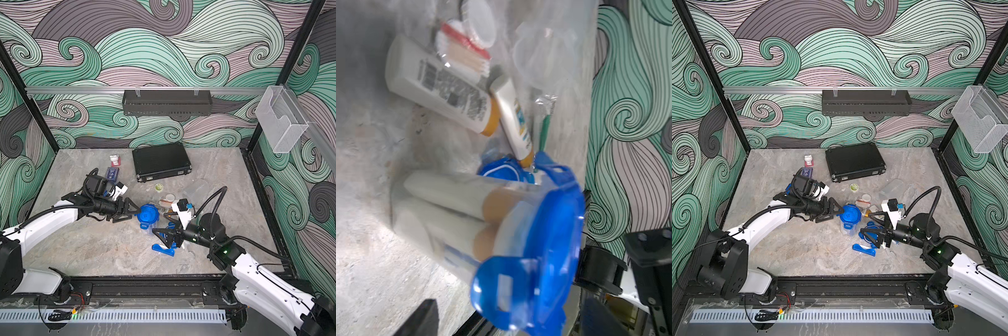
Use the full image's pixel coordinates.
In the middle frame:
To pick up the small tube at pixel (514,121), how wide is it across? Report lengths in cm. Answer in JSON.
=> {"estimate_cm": 3.2}
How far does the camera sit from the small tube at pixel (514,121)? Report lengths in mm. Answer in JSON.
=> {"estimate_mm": 268}
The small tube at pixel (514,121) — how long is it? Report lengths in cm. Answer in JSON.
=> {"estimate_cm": 12.2}
